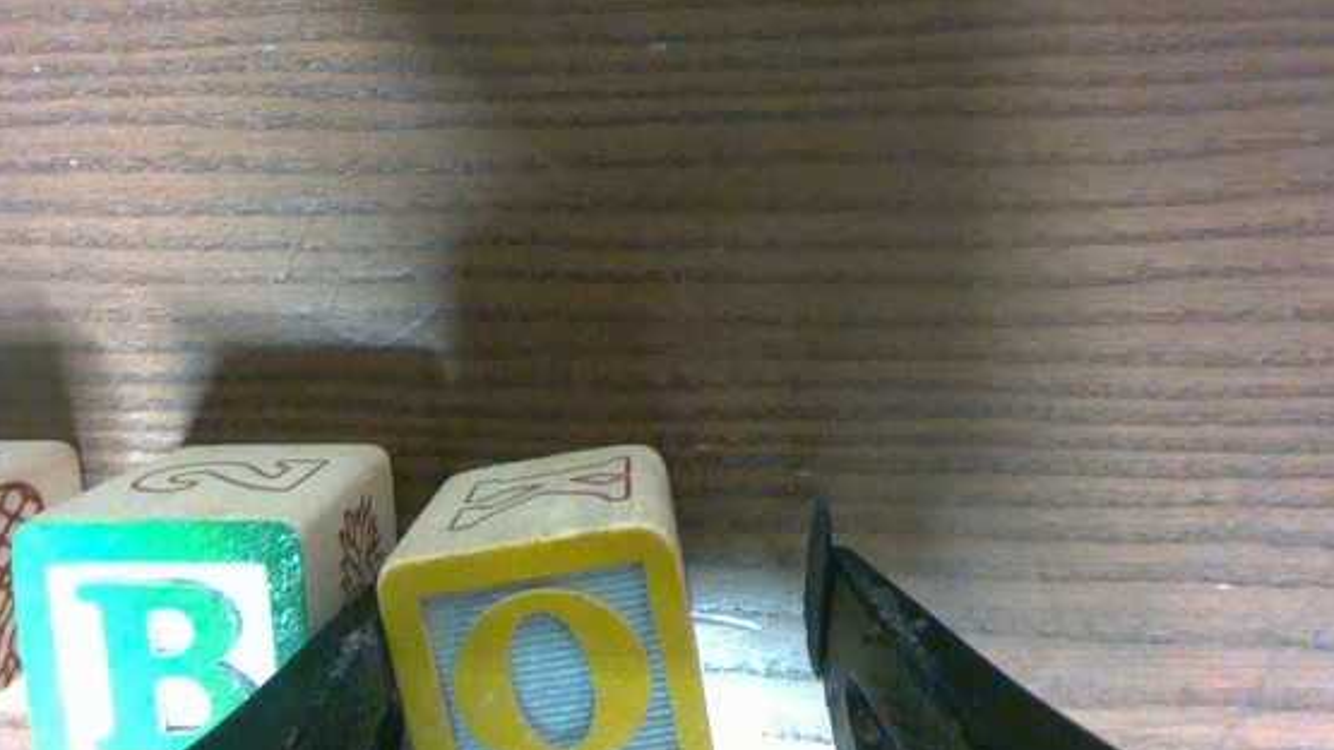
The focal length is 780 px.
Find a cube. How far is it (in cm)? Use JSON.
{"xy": [529, 580], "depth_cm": 7.4}
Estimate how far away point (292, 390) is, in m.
0.10
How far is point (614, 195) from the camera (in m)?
0.10
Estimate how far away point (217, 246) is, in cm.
10.2
